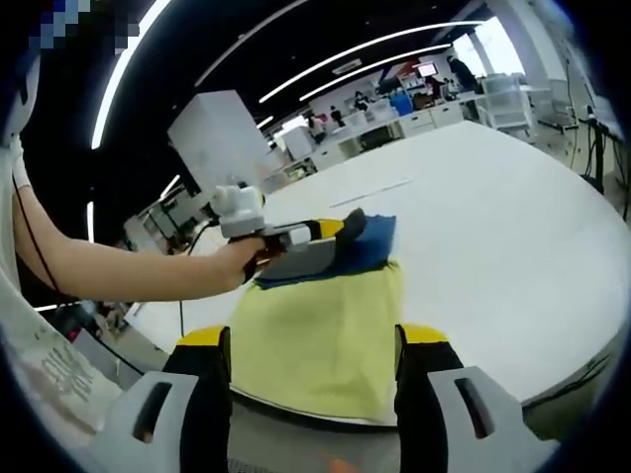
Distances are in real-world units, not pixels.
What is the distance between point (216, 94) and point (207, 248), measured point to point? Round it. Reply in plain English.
Taking depth into account, point (216, 94) and point (207, 248) are 305 centimetres apart.

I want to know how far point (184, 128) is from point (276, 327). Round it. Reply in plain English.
In the real scene, point (184, 128) and point (276, 327) are separated by 367 centimetres, point to point.

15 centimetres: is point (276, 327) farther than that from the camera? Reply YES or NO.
YES

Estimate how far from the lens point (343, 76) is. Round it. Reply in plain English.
Relative to the camera, point (343, 76) sits at a depth of 523 centimetres.

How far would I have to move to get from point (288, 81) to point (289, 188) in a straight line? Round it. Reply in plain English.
Between point (288, 81) and point (289, 188), the distance is 452 centimetres.

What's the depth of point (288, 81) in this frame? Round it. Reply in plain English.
The depth of point (288, 81) is 409 centimetres.

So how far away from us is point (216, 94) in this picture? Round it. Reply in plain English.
From the viewpoint of this photo, point (216, 94) is 262 centimetres away.

